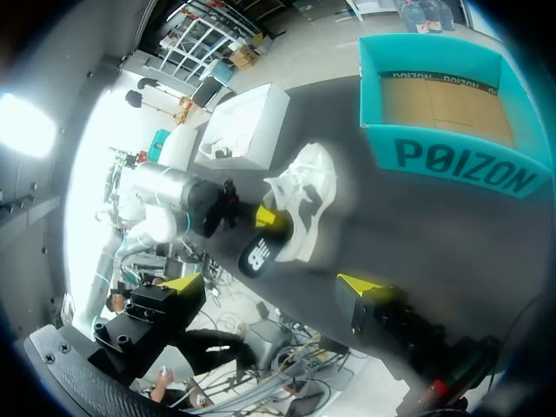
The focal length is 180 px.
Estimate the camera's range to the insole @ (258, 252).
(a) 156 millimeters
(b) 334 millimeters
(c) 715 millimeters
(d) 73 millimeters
b
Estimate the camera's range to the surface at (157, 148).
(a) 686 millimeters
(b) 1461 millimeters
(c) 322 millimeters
b
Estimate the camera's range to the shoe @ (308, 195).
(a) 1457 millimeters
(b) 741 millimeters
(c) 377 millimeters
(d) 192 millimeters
c
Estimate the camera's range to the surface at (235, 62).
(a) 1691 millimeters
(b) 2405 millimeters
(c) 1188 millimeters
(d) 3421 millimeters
b
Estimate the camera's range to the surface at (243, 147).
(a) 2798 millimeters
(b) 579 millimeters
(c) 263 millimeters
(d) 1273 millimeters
b
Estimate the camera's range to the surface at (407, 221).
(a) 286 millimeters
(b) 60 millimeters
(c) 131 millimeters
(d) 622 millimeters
a
